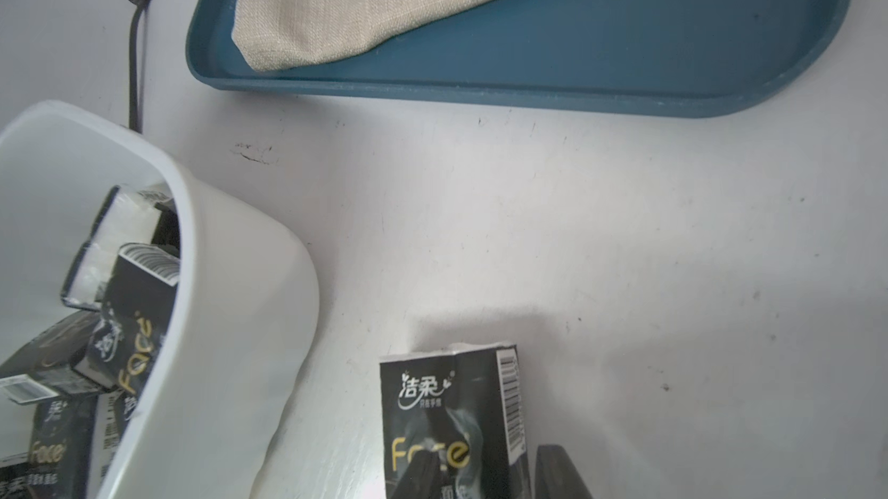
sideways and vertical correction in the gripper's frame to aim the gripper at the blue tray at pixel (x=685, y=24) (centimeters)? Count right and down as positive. 7.5, -10.0
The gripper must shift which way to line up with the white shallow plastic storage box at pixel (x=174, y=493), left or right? left
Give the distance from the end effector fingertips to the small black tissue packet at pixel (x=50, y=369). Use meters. 0.176
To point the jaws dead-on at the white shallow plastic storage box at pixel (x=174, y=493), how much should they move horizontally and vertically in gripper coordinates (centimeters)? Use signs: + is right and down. -9.2, 2.6
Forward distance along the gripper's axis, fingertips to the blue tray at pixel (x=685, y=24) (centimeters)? 7.9
